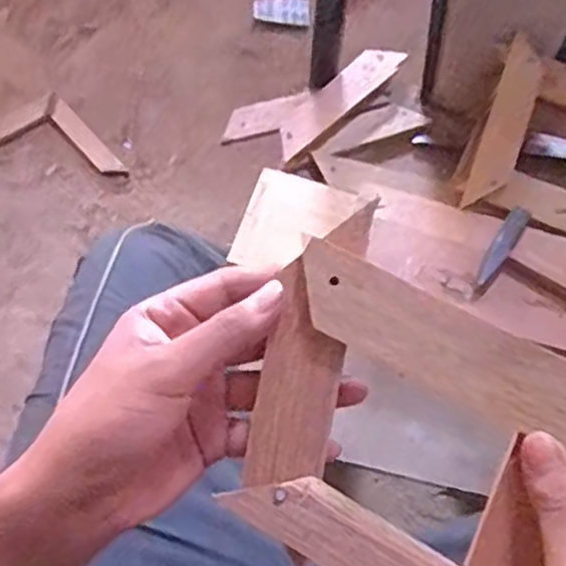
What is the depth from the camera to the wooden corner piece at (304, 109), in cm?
75.4
